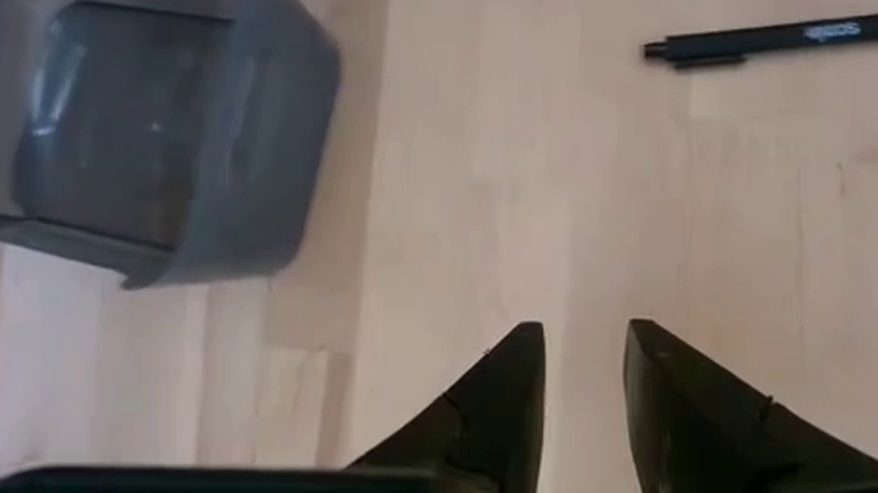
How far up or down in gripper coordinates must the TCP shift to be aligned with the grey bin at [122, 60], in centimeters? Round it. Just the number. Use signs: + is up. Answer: 4
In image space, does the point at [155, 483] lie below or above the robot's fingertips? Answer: below
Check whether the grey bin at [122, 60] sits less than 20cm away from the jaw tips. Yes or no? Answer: no
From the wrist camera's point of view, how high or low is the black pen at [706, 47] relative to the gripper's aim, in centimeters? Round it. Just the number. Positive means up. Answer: 4
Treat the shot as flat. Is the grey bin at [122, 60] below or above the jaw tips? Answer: above
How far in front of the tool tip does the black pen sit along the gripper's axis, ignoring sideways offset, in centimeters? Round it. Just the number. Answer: 17
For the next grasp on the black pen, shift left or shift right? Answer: right
